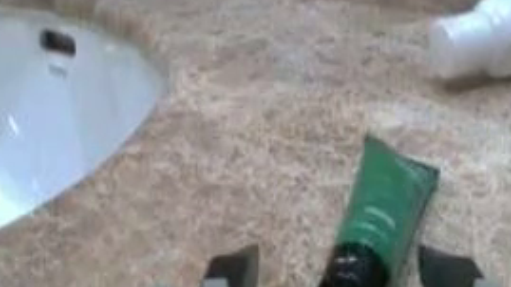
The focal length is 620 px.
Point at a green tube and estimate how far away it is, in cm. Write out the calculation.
Position in the image: (394, 185)
Opposite edges: (338, 235), (405, 256)
Apparent size = sqrt((405 - 338)^2 + (256 - 235)^2) = 70 px
Physical size ≈ 2.6 cm
Depth = focal length * physical size / apparent size = 620 * 2.6 / 70 = 23.0 cm
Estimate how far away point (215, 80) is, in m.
0.39
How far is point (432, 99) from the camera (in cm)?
35.8
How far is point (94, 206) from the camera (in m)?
0.29
